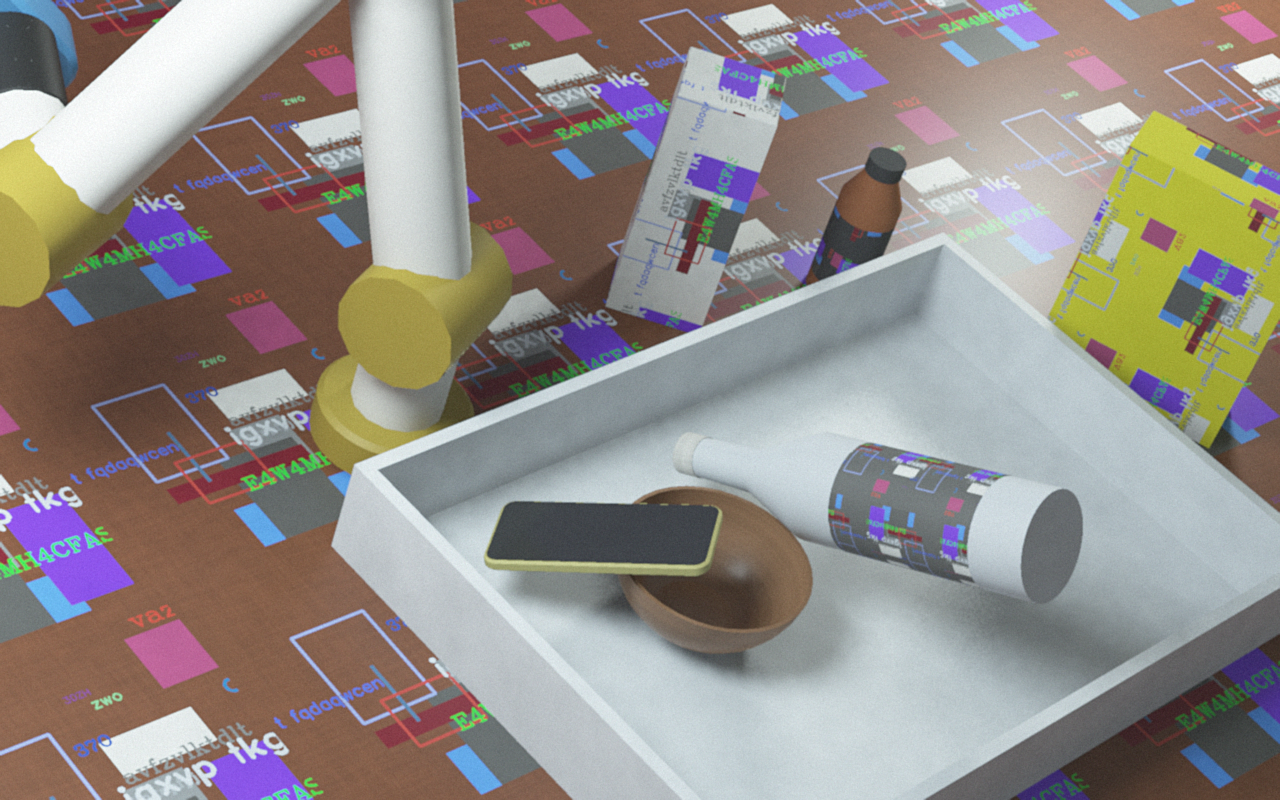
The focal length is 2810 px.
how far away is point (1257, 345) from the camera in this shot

2.15 m

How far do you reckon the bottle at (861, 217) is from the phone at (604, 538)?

0.44 m

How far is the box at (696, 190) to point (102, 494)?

0.50 m

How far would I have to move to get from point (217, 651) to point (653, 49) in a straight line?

0.86 m

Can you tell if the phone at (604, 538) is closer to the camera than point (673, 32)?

yes

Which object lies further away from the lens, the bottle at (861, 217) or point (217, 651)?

the bottle at (861, 217)

